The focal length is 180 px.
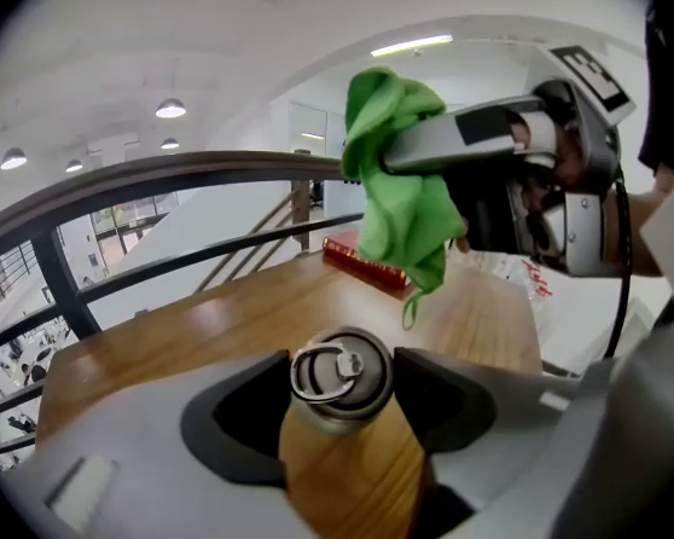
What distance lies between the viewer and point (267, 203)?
6.185ft

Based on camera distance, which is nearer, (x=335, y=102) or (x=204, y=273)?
(x=204, y=273)

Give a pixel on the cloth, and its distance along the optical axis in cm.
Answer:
[401, 186], 9.5 cm

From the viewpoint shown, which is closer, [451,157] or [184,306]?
[451,157]

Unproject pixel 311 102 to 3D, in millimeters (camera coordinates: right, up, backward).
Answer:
(-457, 2919, -2451)

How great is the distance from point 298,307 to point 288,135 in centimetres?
309.4

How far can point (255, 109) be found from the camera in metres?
2.194

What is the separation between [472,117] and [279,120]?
3.235 m

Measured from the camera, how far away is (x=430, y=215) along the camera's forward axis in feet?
0.309

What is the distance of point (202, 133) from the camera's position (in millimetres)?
3160

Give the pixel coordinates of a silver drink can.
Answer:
(338,380)

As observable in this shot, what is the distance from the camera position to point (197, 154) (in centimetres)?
28.6

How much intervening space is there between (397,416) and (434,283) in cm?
16.3

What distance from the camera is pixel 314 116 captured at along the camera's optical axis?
2717mm

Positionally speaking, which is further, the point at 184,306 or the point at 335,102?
the point at 335,102

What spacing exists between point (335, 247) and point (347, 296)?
7.08 inches

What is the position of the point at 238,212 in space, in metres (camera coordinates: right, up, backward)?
(-1.014, 0.587, -1.683)

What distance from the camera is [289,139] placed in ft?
8.038

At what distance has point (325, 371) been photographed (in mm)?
100
